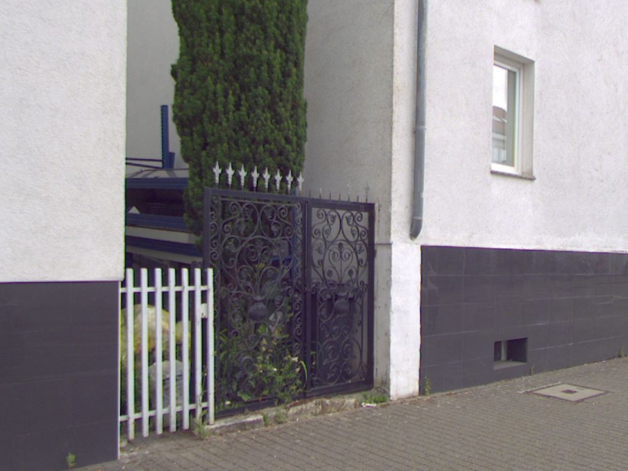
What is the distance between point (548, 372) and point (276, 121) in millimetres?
4611

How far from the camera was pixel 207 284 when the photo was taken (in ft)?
20.0

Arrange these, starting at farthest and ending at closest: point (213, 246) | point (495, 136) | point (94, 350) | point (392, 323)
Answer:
point (495, 136) > point (392, 323) > point (213, 246) > point (94, 350)

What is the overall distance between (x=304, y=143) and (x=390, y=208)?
103 centimetres

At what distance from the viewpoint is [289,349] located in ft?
19.5

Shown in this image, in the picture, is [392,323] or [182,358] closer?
[182,358]

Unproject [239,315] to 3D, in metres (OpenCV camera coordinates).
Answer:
(-0.63, 0.65, 5.48)

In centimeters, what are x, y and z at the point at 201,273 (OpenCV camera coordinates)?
(-86, 28, 499)

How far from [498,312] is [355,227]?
2030 millimetres

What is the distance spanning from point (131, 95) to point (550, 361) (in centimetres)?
611

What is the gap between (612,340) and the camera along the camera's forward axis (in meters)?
9.20

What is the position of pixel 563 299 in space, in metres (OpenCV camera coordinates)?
(3.21, 0.79, 8.28)

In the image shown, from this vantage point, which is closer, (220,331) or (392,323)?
(220,331)

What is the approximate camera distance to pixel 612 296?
30.1 ft

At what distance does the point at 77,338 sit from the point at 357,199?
3.32 meters

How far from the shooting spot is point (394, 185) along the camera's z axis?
6325 mm

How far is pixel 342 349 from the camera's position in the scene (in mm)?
6131

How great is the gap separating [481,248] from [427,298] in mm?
1040

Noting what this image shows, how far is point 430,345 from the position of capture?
21.4ft

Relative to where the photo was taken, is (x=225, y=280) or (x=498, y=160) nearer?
(x=225, y=280)

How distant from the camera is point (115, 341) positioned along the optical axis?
5.05 meters

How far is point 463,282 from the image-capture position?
699 centimetres

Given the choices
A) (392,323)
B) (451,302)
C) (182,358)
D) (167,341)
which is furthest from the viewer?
(451,302)
